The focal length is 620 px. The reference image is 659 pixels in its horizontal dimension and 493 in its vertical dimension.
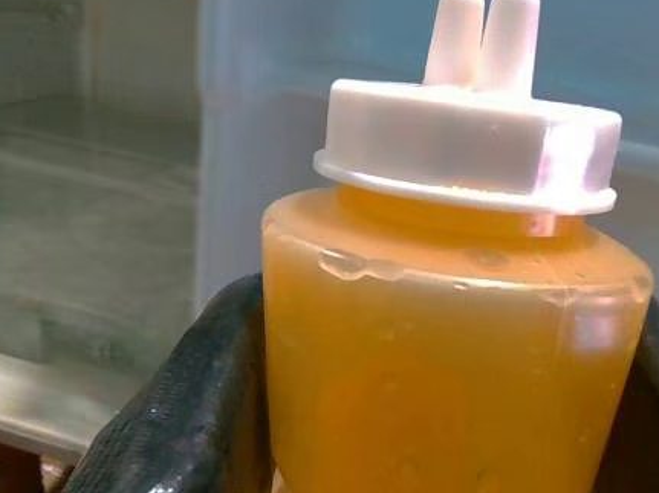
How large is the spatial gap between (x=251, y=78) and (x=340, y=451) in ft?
0.680

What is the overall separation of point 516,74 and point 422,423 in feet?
0.131

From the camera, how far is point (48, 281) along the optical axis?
2.015 feet

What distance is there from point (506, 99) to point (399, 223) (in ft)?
0.057

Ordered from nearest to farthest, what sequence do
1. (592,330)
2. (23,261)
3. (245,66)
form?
1. (592,330)
2. (245,66)
3. (23,261)

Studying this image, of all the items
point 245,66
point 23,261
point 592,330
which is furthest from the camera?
point 23,261

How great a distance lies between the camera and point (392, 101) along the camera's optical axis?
0.209ft

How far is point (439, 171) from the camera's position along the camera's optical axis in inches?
2.49

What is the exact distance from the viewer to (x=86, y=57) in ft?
2.595

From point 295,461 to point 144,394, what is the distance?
0.021m

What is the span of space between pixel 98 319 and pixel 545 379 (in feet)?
1.990

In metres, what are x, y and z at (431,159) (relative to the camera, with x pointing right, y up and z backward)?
(0.011, 0.009, -0.063)

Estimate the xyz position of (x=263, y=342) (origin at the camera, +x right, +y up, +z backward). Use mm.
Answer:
(-8, -12, -77)

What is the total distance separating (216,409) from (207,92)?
0.693ft

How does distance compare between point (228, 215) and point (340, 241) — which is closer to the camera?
point (340, 241)

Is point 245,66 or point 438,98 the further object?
point 245,66

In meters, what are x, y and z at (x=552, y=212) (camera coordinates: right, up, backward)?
(0.024, 0.004, -0.064)

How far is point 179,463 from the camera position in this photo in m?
0.057

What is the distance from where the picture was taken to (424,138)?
63mm

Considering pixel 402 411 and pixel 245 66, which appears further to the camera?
pixel 245 66

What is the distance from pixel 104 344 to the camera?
62.2 cm

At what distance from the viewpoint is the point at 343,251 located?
0.063m

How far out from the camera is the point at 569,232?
0.222 feet
